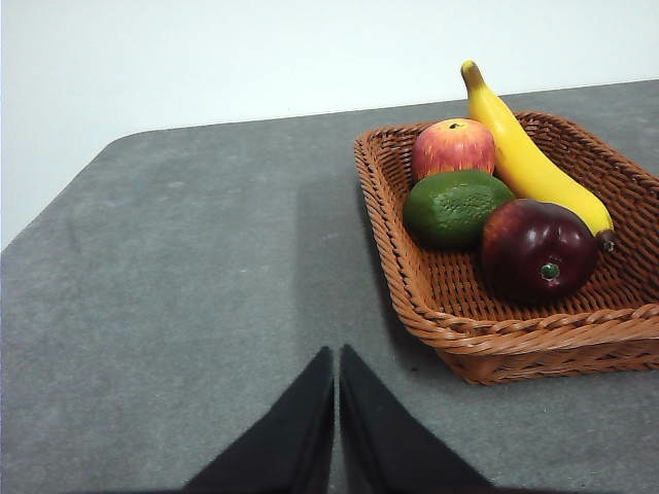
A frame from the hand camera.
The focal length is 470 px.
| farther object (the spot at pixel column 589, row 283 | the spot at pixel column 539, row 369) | The spot at pixel column 589, row 283. |
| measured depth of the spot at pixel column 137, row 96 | 66.1 centimeters. |
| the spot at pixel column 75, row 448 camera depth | 24.1 centimeters. |
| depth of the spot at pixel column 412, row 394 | 25.4 centimeters. |
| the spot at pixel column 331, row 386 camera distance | 10.2 centimeters. |
